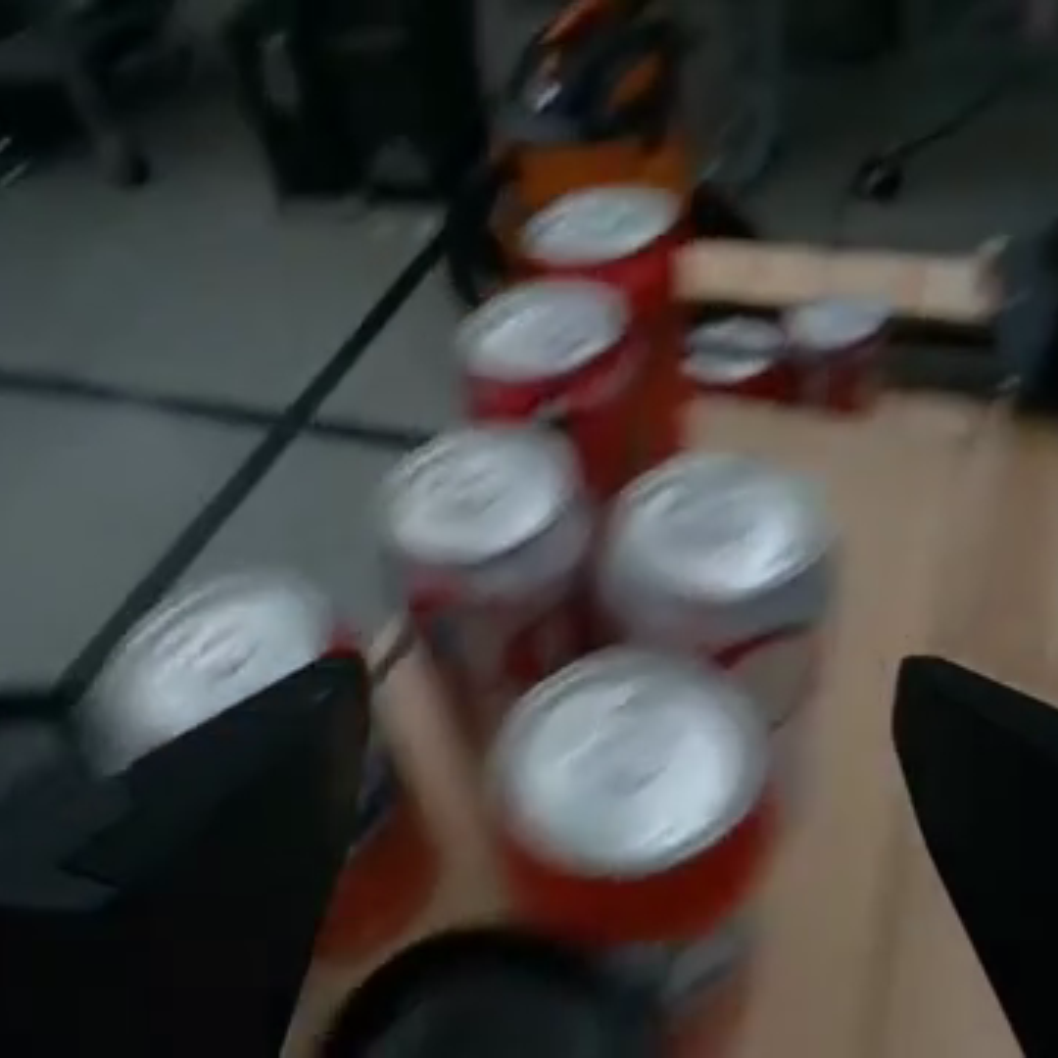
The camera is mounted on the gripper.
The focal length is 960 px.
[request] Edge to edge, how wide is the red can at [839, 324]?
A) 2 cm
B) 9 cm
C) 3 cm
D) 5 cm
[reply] D) 5 cm
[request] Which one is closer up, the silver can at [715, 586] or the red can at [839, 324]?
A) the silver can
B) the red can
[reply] A) the silver can
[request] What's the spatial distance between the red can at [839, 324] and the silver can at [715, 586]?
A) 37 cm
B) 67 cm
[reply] A) 37 cm
